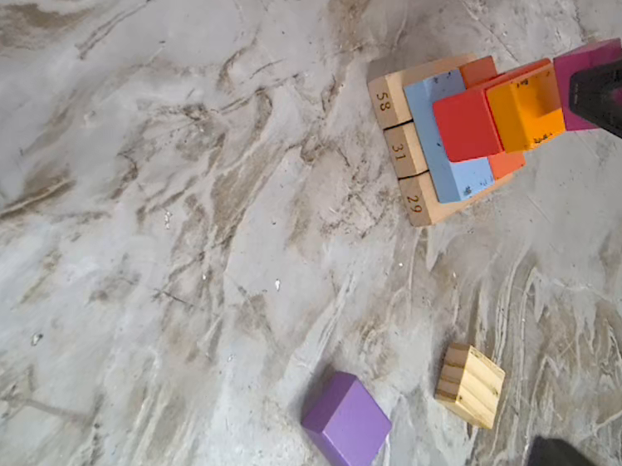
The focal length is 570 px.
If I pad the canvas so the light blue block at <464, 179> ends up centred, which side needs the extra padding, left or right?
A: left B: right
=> B
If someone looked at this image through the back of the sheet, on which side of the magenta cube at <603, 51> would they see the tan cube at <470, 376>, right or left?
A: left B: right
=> B
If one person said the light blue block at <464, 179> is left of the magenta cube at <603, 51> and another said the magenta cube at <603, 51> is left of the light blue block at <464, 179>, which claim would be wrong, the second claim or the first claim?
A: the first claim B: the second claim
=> B
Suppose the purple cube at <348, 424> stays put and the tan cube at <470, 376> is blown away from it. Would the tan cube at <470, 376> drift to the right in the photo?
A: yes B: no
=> A
